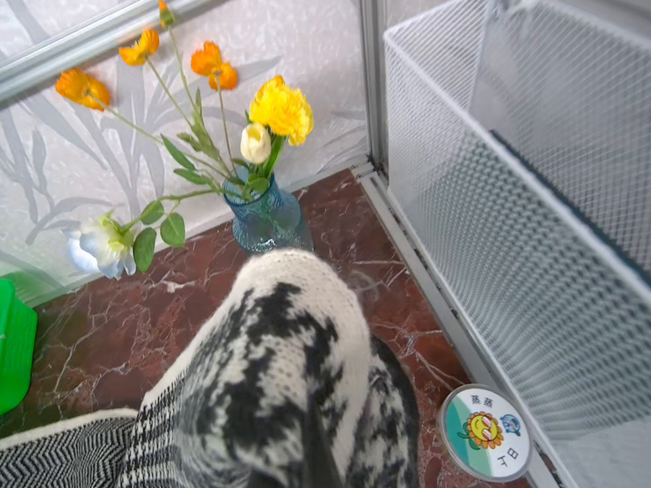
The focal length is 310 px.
The offset in depth of the surface at (191, 321) relative to the surface at (320, 398) is 49.0 centimeters.
The camera sees the surface at (625, 58) at a depth of 18.9 centimeters.
Of the surface at (143, 2) and the surface at (462, 41), the one farther from the camera is the surface at (143, 2).
